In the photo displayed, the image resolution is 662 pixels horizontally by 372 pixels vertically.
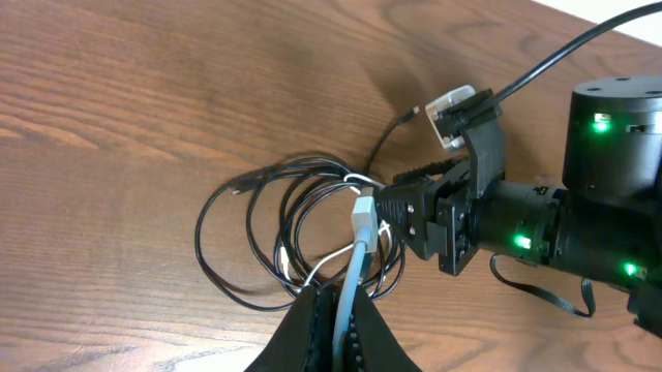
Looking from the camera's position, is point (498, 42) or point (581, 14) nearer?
point (498, 42)

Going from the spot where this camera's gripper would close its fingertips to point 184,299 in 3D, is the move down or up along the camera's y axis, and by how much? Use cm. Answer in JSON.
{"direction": "down", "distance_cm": 7.8}

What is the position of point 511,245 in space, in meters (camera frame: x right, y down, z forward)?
(0.125, 0.042, 0.235)

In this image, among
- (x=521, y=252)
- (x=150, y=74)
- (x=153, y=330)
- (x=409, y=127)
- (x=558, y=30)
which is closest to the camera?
(x=521, y=252)

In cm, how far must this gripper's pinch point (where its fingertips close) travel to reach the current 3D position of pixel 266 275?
27.7

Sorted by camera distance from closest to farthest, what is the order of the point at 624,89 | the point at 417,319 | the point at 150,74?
the point at 624,89 < the point at 150,74 < the point at 417,319

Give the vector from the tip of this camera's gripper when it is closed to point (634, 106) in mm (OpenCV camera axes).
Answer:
(147, -72, 66)

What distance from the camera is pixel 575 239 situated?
20.8cm

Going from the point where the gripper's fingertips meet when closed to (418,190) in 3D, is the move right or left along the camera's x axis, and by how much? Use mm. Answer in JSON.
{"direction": "right", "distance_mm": 65}

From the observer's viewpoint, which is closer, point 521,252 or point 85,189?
point 521,252

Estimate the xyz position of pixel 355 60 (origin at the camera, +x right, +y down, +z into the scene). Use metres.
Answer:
(0.028, -0.161, 0.430)

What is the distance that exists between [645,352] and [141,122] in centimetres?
75.5

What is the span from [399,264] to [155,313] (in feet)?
0.870

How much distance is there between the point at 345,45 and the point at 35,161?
35.3 centimetres

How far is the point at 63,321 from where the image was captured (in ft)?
0.974

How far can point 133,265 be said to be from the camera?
1.051 ft

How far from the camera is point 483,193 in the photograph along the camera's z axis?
0.250 metres

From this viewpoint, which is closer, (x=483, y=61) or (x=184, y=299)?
(x=184, y=299)

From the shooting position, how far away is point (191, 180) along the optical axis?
1.142 feet

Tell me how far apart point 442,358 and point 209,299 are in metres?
0.280

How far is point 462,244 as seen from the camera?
10.00 inches

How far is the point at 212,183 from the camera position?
1.160 feet

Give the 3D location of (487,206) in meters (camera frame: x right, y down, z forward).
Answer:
(0.113, 0.015, 0.246)

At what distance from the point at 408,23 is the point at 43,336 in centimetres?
53.5

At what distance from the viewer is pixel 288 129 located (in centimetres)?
38.9

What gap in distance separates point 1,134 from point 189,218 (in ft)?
0.590

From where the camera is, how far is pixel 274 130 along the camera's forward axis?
38.3 centimetres
